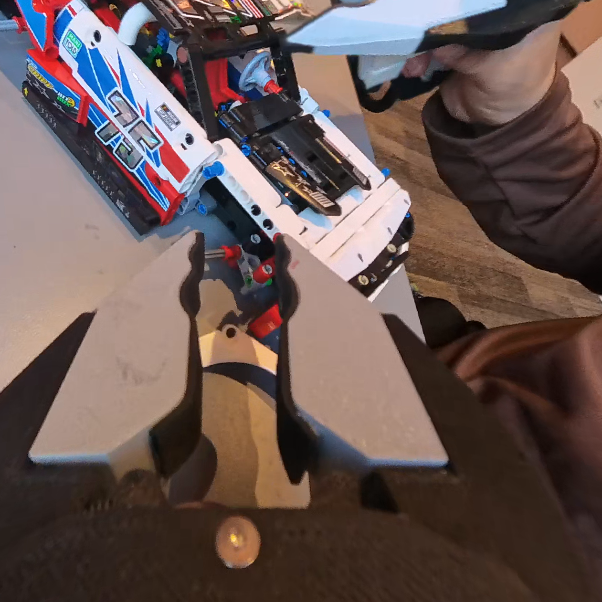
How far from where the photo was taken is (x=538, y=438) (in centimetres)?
24.2

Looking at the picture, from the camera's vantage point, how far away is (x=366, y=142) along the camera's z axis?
0.325 meters

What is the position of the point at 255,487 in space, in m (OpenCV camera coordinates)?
(-0.021, 0.073, 0.157)

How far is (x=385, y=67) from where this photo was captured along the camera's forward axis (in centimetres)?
21.8

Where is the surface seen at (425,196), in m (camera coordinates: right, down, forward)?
(0.527, -0.479, 1.805)

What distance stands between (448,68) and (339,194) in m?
0.157

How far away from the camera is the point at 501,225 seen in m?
0.359

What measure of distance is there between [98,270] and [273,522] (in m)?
0.138

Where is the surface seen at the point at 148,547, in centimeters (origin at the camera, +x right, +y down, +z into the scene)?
(-2.0, 3.1, 4.9)

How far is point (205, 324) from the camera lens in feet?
0.570

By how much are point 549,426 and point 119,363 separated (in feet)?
0.800

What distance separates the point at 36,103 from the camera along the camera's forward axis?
16.1 cm

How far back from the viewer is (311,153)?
187 millimetres

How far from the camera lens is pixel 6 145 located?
0.496 ft

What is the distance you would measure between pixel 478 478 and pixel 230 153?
14.5 centimetres

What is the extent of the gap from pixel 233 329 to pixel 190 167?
0.240 feet

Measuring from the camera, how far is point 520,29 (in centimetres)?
18.9
